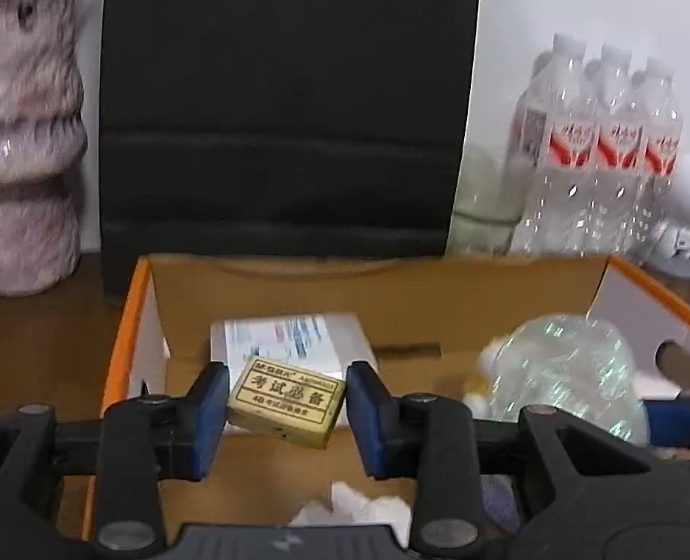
Camera distance of the small gold box located at (x=285, y=402)?
138 millimetres.
Which is closer to the camera if you compare point (x=110, y=437) and point (x=80, y=151)?
Point (x=110, y=437).
Is point (x=149, y=133) less than 240 millimetres from the camera? (Y/N)
N.
Checking: how far is point (x=349, y=95) from my camera right now?
354 millimetres.
Tell me which of point (x=226, y=44) and point (x=686, y=178) sits nearer to the lens.
Point (x=226, y=44).
Point (x=462, y=346) — depth?
377 millimetres.
